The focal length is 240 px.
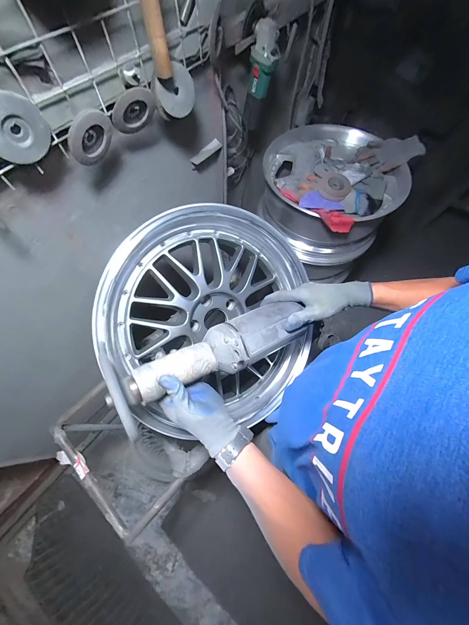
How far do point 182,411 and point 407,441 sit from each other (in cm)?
29.5

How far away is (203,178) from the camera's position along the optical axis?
78.8 cm

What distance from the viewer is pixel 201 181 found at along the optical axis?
79.0 cm

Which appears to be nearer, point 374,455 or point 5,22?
point 374,455

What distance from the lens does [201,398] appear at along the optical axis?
1.390 feet

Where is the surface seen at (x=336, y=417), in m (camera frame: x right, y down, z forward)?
(0.109, 0.113, 0.260)

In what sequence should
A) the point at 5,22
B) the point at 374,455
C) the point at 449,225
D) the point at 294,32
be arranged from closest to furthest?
the point at 374,455 → the point at 5,22 → the point at 294,32 → the point at 449,225

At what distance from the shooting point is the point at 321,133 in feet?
2.98

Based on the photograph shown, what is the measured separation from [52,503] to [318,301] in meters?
1.46

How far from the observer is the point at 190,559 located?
102.6 centimetres

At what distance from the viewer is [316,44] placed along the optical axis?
86.4 centimetres

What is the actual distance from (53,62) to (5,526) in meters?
1.61

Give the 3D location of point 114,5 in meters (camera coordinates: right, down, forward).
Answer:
(-0.193, -0.494, 0.391)

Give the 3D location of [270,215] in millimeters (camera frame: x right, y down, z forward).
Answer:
(134, -366, 915)

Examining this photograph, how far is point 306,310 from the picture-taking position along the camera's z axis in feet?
1.55

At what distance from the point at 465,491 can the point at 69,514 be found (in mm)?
1532

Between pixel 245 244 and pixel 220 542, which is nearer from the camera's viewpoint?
pixel 245 244

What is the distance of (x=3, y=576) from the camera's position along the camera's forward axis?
3.121 feet

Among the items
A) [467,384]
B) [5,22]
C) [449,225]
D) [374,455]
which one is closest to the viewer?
[467,384]

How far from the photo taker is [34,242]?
1.762 feet

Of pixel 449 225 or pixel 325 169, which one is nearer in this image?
pixel 325 169

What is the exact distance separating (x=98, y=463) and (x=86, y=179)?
1.21 m

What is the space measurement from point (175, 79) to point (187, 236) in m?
0.31
